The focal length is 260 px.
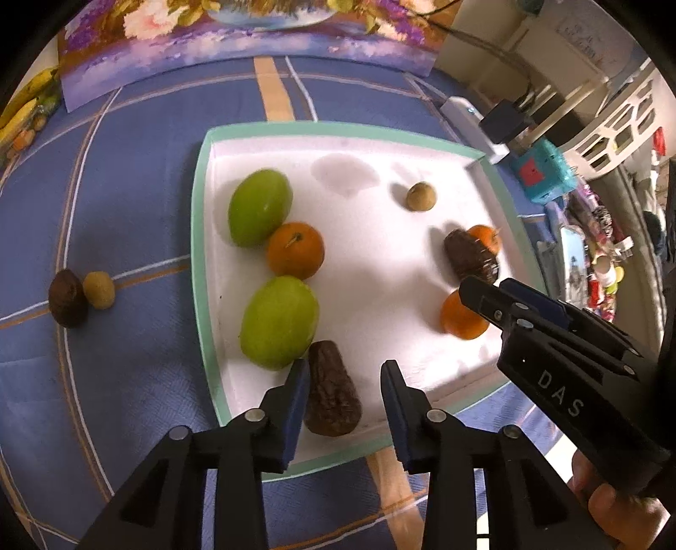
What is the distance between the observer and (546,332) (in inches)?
3.16

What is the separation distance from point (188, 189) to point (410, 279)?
7.25 inches

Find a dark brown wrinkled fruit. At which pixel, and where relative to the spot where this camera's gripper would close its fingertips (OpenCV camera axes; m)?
(331, 389), offset (-0.005, 0.008, -0.016)

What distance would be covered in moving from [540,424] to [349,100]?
43.1 centimetres

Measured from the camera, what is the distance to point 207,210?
0.503 ft

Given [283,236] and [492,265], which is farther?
[492,265]

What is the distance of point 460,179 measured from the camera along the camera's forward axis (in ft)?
0.823

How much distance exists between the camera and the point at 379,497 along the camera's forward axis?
5.70 inches

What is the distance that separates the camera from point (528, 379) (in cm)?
6.7

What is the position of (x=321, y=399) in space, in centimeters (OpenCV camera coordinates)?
(-0.9, 4.6, 11.2)

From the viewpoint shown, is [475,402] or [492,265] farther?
[492,265]

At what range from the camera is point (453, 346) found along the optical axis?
0.191 metres

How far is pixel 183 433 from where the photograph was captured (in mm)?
57

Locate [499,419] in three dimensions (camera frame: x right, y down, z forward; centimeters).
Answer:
(14.7, 11.4, 19.0)

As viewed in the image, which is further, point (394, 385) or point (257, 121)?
point (257, 121)

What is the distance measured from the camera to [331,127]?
0.180 meters

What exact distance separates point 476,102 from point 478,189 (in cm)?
32.1

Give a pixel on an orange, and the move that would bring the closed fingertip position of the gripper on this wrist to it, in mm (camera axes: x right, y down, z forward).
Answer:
[295,249], offset (-25, -61, 11)

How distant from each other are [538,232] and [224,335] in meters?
0.404
